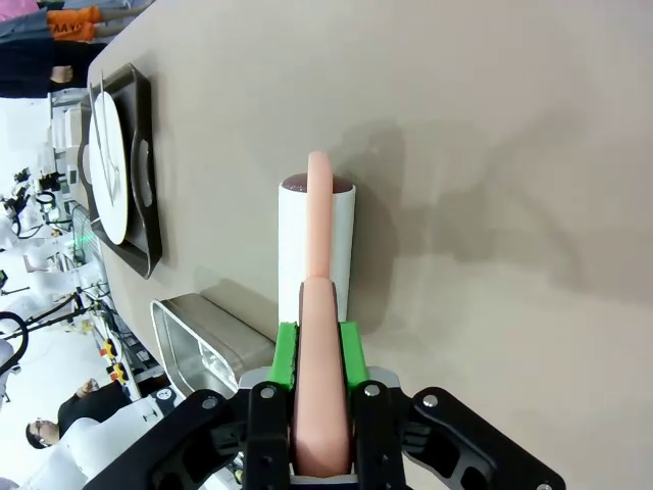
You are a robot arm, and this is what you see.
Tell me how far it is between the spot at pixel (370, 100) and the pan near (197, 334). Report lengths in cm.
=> The direct distance between the spot at pixel (370, 100) and the pan near (197, 334) works out to 24.5 cm.
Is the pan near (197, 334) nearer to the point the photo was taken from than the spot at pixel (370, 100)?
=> nope
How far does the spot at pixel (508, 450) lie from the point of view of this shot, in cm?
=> The range from the camera to the spot at pixel (508, 450) is 8.7 cm.
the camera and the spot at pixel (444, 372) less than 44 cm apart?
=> yep
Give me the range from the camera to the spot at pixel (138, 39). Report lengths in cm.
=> The z-distance from the camera to the spot at pixel (138, 39) is 40.2 cm.
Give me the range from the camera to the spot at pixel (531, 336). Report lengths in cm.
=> The camera sees the spot at pixel (531, 336) at a depth of 16.8 cm.
